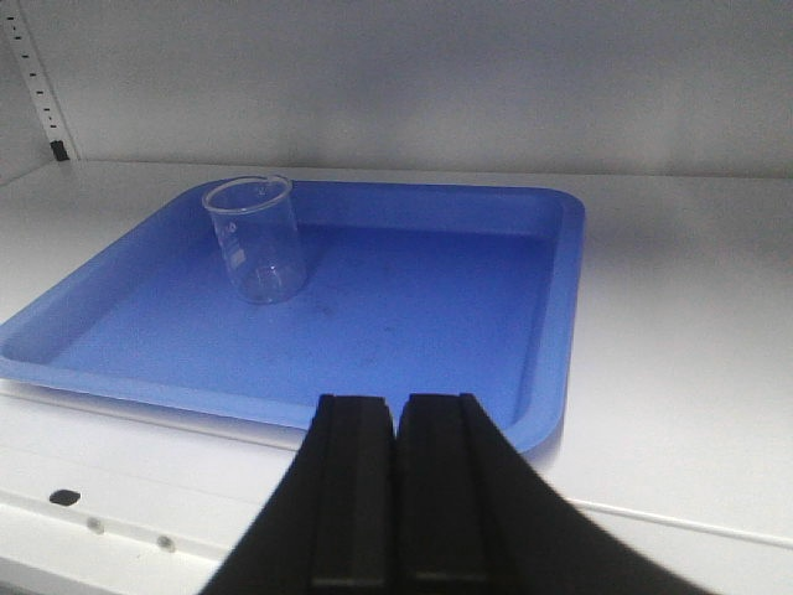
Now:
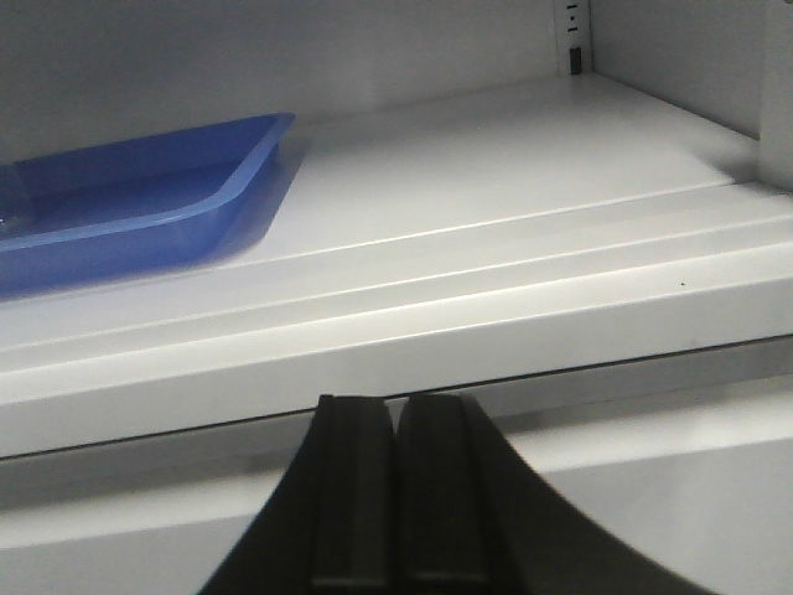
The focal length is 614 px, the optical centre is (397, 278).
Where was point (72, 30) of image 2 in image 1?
[356, 38]
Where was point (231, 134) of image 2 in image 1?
[505, 207]
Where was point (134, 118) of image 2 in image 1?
[395, 134]
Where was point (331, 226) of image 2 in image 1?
[643, 447]
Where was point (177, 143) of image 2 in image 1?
[447, 203]
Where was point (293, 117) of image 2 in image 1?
[582, 211]
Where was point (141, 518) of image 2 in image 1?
out of view
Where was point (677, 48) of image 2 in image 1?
out of view
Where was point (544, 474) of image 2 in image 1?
out of view
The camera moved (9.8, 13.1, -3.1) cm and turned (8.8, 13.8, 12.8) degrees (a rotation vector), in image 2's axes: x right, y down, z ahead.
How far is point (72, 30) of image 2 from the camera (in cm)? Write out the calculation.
Match in image 1: (356, 38)
Lens distortion: small
With the camera's turn undone = (356, 38) rotated by (-8.8, -13.8, -12.8) degrees = (165, 162)
Disparity in y = 162 − 30 = 132 px
Pixels from centre = 162 − 278 = -116 px
Depth = (focal length × move down − pixels from centre × move ahead) / disparity = (614 × 13.1 − (-116) × (-3.1)) / 132 = (8043.4 − 359.6) / 132 = 7683.8 / 132 = 58.2 cm
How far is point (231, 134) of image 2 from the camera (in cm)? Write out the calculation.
Match in image 1: (505, 207)
Lens distortion: small
With the camera's turn undone = (505, 207) rotated by (-8.8, -13.8, -12.8) degrees = (349, 296)
Disparity in y = 296 − 134 = 162 px
Pixels from centre = 296 − 278 = 18 px
Depth = (focal length × move down − pixels from centre × move ahead) / disparity = (614 × 13.1 − 18 × (-3.1)) / 162 = (8043.4 − (-55.8)) / 162 = 8099.2 / 162 = 50.0 cm
